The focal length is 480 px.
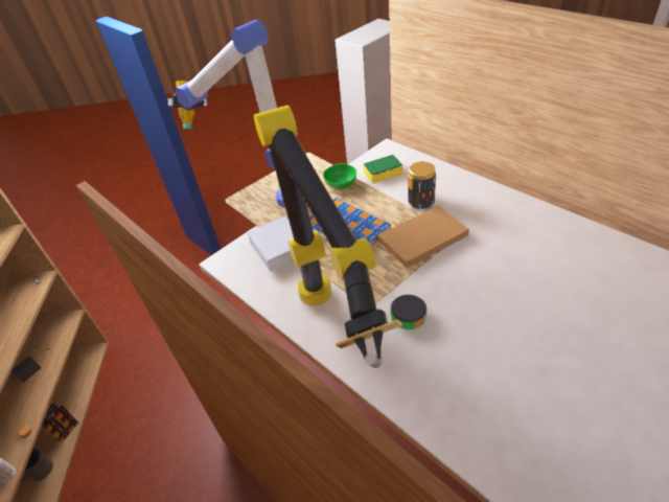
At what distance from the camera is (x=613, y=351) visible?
1.04m

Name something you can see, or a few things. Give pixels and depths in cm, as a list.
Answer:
- box (273,243): 132.6 cm
- jar (421,184): 137.4 cm
- can (409,311): 112.7 cm

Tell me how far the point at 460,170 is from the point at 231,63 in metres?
0.78

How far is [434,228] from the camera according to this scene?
1.34 meters

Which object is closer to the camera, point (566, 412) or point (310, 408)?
point (310, 408)

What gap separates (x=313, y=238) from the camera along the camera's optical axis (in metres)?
1.10

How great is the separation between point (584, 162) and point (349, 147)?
1492 millimetres

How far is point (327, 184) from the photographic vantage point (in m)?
1.53

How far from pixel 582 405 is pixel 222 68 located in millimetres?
1153

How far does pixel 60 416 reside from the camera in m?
1.89

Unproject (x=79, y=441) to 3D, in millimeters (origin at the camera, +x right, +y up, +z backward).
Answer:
(-1022, -766, -1938)

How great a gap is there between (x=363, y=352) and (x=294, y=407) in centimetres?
16.7

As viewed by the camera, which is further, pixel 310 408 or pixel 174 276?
pixel 174 276

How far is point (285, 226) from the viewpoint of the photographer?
1373 mm

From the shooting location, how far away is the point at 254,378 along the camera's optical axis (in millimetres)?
822

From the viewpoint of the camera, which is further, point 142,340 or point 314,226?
point 142,340

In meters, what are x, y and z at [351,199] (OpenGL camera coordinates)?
(0.054, 0.162, -1.507)

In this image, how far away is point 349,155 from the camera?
8.765ft
